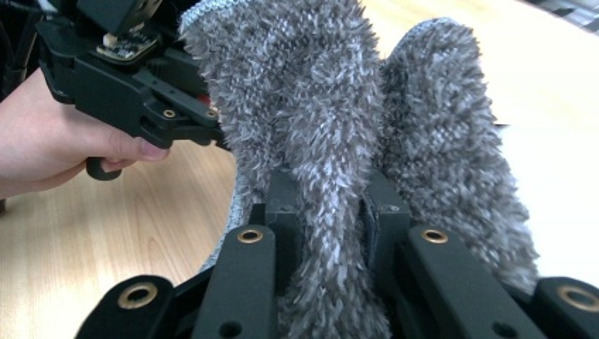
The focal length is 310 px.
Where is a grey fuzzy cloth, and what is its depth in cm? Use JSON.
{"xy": [283, 52], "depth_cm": 9.5}
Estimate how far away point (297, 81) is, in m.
0.096
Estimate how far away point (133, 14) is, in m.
0.147
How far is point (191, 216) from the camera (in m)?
0.258
